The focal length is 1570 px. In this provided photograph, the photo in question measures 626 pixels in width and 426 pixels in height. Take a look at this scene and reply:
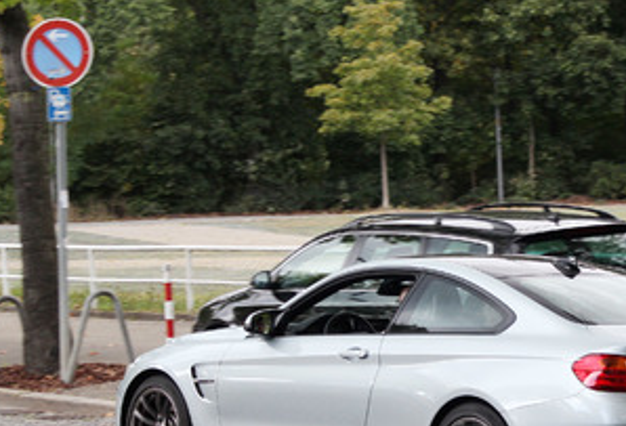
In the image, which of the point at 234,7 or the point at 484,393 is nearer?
the point at 484,393

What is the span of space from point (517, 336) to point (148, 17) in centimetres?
5329

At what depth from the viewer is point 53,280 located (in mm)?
16146

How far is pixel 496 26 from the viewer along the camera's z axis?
64.3 meters

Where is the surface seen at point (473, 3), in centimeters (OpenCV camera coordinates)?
(675, -883, 6598)

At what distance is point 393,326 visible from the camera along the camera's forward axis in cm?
877

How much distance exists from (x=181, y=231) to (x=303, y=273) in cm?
3387

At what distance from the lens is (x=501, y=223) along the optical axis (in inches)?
446

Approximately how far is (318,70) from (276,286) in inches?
1944

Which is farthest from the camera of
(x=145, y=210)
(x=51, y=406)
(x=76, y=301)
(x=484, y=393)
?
(x=145, y=210)

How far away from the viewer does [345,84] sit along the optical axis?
6050 cm

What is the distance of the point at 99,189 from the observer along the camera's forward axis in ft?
208

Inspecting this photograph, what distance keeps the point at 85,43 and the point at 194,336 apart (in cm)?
565

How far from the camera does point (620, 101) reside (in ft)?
212

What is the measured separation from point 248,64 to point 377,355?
5649 centimetres

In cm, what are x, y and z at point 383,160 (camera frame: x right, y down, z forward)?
(278, -207, 6207)

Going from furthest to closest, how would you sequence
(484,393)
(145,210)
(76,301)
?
1. (145,210)
2. (76,301)
3. (484,393)

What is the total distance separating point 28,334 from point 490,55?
51.3 meters

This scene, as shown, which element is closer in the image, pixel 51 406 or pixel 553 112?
pixel 51 406

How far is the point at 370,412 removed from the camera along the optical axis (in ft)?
28.3

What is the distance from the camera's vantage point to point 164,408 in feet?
32.8

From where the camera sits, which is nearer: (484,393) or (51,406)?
(484,393)

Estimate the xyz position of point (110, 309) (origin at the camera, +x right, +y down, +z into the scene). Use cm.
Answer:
(-291, 140, 2290)
